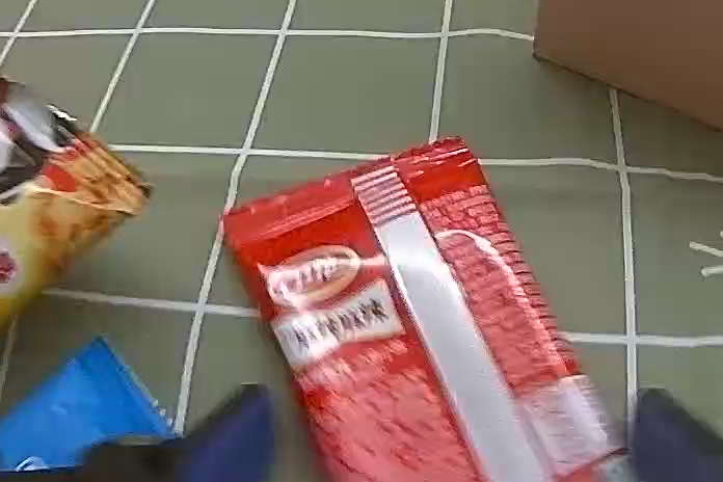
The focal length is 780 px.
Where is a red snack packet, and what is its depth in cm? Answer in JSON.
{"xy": [478, 466], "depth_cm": 14.7}
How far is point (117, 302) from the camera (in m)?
0.178
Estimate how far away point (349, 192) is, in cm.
18.3
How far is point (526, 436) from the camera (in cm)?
15.0
